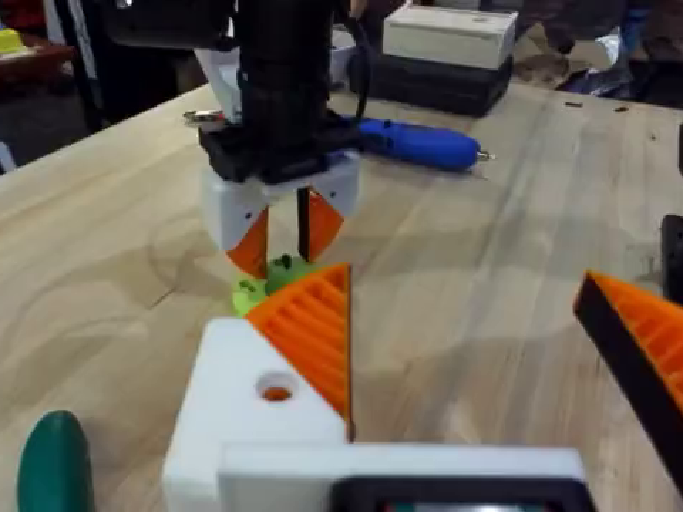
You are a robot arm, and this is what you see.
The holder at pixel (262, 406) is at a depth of 12.8 cm.
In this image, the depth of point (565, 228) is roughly 53.9 cm.
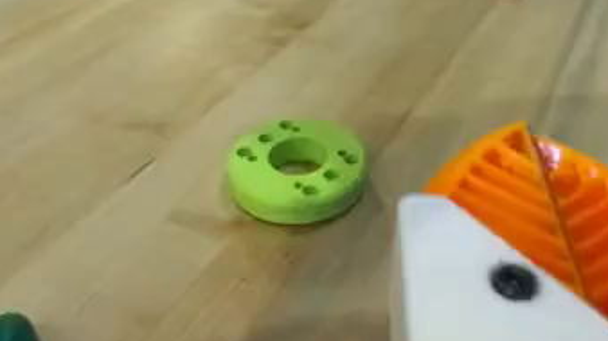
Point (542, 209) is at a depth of 13.7 cm.
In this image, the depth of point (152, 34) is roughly 59.6 cm.
